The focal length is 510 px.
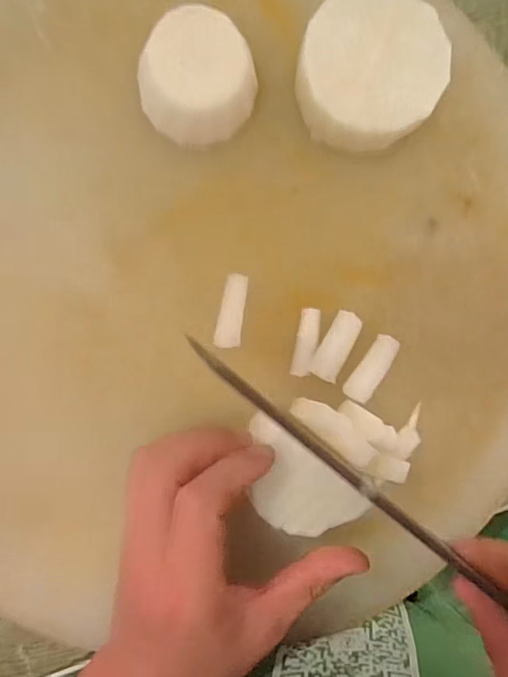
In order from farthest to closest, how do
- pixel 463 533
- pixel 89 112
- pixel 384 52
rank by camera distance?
1. pixel 463 533
2. pixel 89 112
3. pixel 384 52

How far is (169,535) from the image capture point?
216 mm

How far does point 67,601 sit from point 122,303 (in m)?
0.177

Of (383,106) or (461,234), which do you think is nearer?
(383,106)

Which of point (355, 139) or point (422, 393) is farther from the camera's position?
point (422, 393)

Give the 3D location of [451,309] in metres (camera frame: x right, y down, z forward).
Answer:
(0.113, -0.017, 0.293)

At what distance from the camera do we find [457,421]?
0.295 meters

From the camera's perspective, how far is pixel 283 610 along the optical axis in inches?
9.33

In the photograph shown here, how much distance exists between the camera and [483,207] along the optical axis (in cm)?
29.0

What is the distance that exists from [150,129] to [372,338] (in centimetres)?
16.6

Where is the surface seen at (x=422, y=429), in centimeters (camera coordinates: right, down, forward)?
(9.7, 5.2, 29.2)

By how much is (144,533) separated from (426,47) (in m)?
0.261

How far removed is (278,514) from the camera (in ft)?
0.834

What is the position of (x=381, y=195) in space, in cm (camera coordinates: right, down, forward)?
(7.1, -8.0, 28.6)

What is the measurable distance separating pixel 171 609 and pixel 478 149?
0.282m

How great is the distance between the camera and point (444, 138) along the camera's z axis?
11.25 inches

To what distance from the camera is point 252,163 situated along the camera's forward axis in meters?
0.279

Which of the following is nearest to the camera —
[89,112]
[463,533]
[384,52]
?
[384,52]

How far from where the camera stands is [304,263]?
0.940 ft

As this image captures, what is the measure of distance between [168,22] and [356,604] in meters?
0.324

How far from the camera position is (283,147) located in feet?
0.919

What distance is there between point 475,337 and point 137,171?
0.691 feet
